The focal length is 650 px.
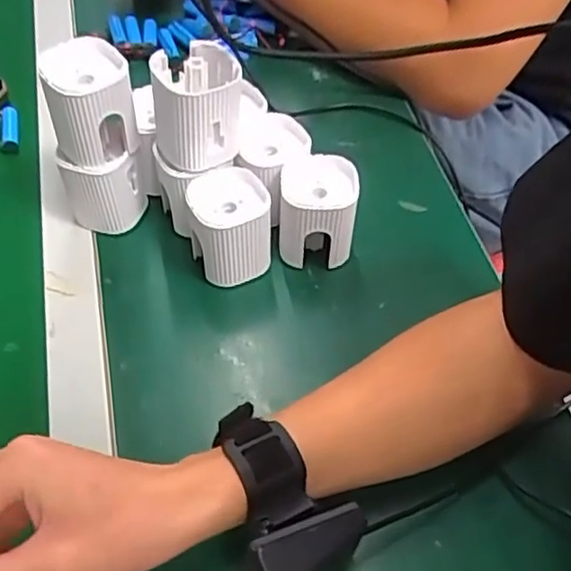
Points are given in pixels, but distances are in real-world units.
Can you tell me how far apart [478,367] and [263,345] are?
16.0cm

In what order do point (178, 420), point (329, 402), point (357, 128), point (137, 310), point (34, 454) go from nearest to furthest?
1. point (34, 454)
2. point (329, 402)
3. point (178, 420)
4. point (137, 310)
5. point (357, 128)

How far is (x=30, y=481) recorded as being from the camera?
269 millimetres

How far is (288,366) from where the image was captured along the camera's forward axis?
45.6 centimetres

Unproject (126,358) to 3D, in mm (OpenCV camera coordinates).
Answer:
(-114, 54, 454)

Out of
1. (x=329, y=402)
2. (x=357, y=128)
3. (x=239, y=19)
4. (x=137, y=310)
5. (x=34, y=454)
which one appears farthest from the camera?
(x=239, y=19)

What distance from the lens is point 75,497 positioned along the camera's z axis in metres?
0.271

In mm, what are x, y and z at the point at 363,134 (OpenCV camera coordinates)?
(67, -129, 611)

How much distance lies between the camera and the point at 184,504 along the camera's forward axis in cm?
29.4

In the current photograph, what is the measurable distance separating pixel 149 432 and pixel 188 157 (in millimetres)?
196

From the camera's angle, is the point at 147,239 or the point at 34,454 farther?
the point at 147,239

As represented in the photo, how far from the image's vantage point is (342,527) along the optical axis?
320 mm

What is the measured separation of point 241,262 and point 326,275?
0.226 feet

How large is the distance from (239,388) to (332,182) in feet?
0.539

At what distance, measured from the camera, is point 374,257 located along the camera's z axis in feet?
1.713

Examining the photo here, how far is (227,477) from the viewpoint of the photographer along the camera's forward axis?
310mm

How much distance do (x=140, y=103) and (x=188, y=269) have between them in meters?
0.140

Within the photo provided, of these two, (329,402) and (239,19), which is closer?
(329,402)

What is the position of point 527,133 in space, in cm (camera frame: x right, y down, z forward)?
(26.4, -16.1, 76.5)

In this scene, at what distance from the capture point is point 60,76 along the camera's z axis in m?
0.452

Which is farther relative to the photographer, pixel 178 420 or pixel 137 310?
pixel 137 310

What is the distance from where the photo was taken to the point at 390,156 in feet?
1.976

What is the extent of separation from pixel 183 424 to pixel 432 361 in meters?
0.168
